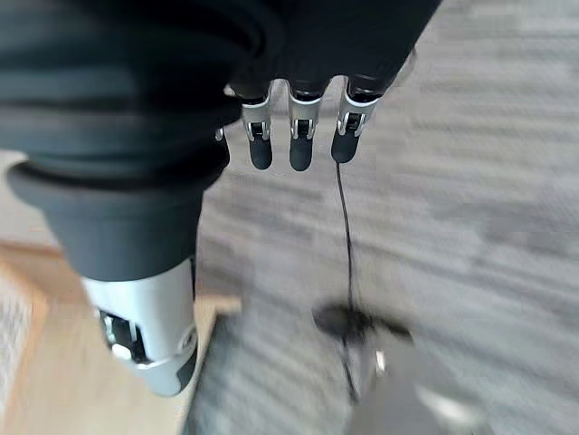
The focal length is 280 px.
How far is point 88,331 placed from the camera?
14.65 inches

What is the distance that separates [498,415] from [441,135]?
0.518m

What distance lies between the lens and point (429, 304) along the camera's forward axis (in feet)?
1.751

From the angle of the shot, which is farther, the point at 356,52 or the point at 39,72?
the point at 356,52

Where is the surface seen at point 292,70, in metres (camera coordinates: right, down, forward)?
(0.005, -0.048, 0.086)

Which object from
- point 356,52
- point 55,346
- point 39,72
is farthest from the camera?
point 55,346

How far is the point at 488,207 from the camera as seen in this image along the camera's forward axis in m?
0.541

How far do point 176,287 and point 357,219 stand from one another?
1.963 ft

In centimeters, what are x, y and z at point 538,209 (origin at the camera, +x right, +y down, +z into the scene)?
(46.9, -3.8, 50.9)

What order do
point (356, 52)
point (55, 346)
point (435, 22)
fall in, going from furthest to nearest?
point (435, 22), point (55, 346), point (356, 52)

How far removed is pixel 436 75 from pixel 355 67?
28.06 inches

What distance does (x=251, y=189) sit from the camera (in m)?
0.789

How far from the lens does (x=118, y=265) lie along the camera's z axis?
68mm

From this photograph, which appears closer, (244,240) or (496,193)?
(496,193)

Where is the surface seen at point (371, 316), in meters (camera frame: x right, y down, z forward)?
(0.190, 0.170, 0.569)

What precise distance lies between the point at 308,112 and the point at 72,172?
0.125m

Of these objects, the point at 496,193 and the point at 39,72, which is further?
the point at 496,193

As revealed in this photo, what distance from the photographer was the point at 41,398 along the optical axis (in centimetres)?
34.1

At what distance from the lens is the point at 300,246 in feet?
2.238

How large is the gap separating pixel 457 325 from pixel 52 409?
0.621 meters

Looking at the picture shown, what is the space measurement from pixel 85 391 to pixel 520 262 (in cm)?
71.4

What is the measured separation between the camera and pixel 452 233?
0.553 m

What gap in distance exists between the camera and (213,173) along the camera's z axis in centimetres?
7.5
